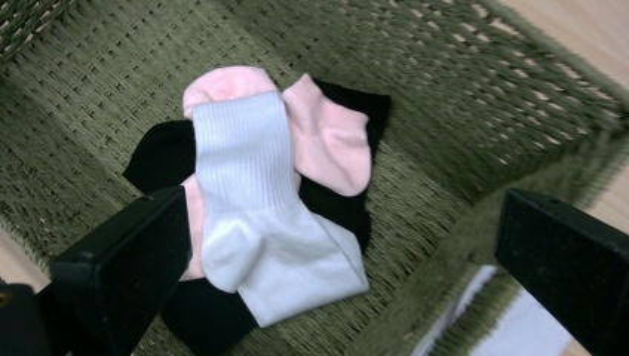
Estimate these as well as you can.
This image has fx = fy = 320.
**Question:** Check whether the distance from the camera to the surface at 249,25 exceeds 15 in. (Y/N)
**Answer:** N

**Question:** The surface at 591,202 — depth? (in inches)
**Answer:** 5.3 in

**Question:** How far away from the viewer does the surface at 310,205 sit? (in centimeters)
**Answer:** 24.4 cm

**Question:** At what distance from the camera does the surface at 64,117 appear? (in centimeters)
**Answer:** 27.2 cm

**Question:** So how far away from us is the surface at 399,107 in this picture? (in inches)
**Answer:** 10.4 in

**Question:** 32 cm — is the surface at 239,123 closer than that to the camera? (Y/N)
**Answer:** Y

